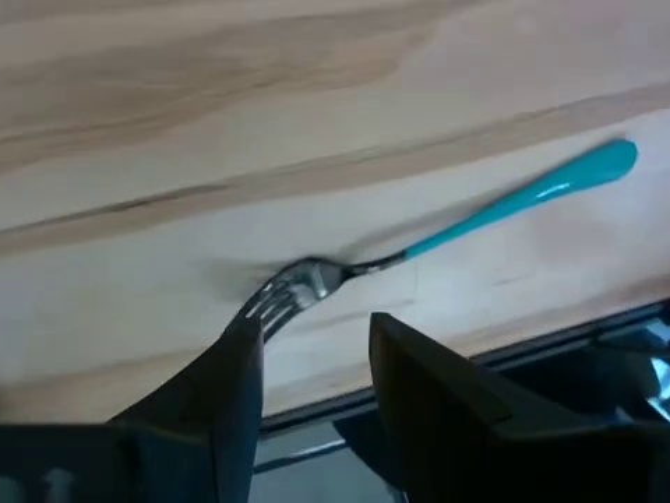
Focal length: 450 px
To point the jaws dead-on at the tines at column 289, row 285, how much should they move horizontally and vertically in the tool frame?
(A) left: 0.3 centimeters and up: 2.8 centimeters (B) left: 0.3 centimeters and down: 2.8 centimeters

B

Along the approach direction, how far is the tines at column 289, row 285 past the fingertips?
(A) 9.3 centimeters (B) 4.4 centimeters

A

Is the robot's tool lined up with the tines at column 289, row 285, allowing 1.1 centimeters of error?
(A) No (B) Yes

A

